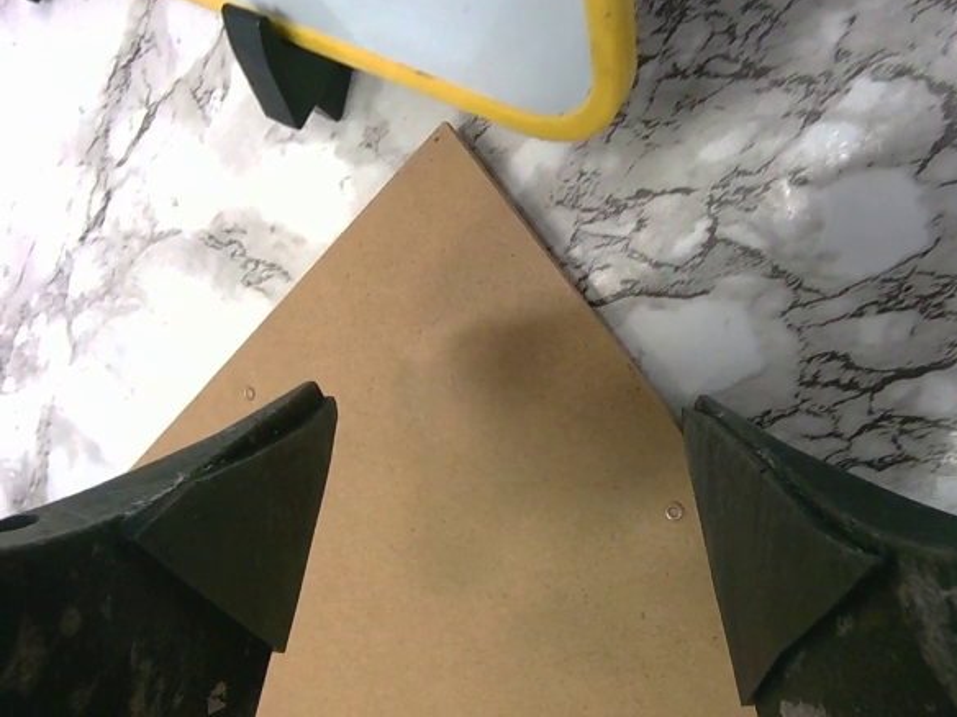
From the end effector fingertips to the brown backing board at (500, 570) it is 0.06 m.
